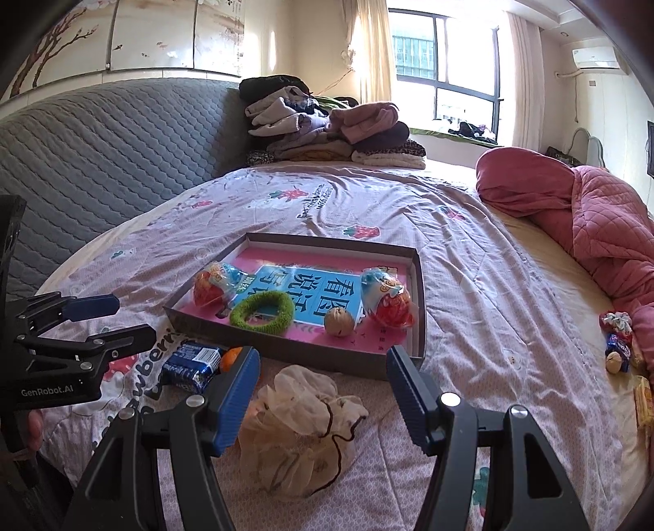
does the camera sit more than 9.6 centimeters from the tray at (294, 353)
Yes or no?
Yes.
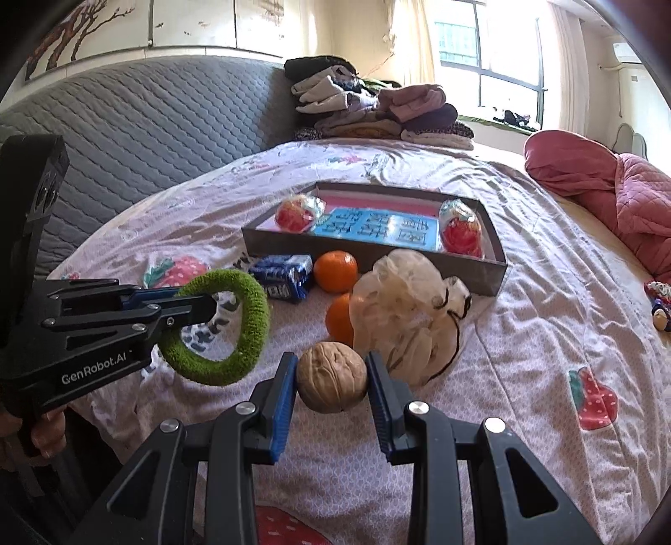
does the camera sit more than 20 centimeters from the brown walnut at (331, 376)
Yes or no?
No.
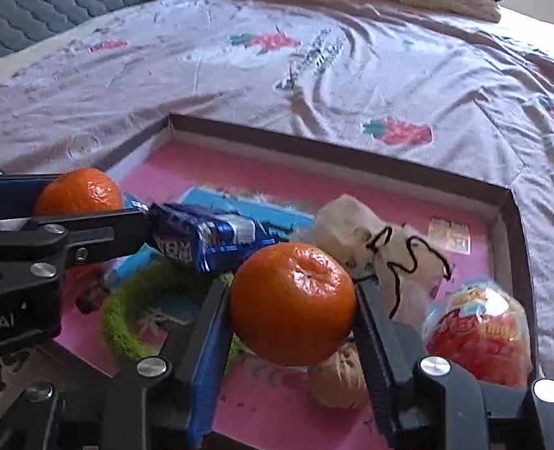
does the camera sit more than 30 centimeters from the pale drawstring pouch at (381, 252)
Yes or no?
No.
